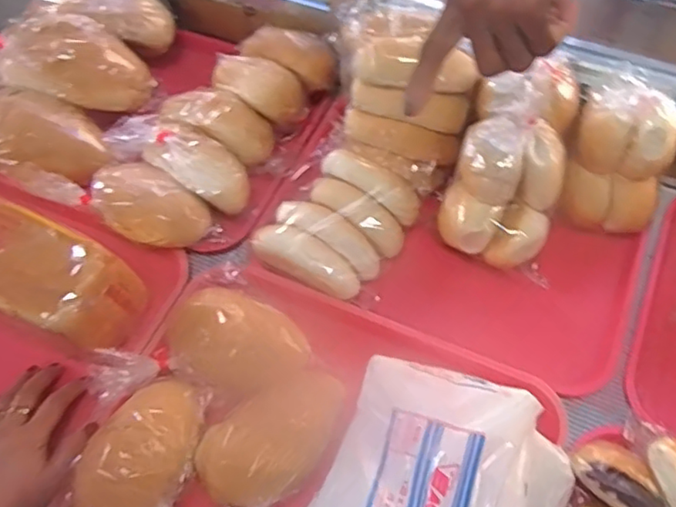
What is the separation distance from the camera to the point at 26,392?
60.5cm

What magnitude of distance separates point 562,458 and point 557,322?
6.25 inches

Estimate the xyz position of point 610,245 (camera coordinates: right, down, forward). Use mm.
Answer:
(305, -9, 653)

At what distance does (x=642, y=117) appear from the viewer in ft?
1.864

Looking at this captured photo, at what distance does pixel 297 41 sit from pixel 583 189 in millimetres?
380

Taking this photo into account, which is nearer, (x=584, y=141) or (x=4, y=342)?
(x=584, y=141)

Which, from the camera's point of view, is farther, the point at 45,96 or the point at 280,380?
the point at 45,96

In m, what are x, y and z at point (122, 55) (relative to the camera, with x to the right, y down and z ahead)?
(-0.258, -0.240, 0.755)

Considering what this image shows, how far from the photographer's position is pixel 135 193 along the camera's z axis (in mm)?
661

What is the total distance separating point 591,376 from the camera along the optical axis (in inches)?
23.07

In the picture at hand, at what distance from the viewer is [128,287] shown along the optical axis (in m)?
0.623

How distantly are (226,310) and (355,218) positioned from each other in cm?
16.2

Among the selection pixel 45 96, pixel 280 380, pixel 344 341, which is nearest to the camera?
pixel 280 380

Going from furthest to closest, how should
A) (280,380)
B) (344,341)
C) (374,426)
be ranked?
(344,341) > (280,380) > (374,426)

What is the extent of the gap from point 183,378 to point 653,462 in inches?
16.67

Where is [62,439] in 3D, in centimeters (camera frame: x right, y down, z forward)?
(-24.4, 16.6, 58.1)

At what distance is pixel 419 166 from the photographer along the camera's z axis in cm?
66.3

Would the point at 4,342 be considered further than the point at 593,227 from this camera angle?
Yes

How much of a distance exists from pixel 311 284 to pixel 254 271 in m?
0.062

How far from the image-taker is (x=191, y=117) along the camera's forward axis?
2.323 ft

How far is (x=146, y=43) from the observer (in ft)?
2.603

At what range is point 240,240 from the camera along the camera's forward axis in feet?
2.293

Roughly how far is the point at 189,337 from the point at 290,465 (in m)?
0.168
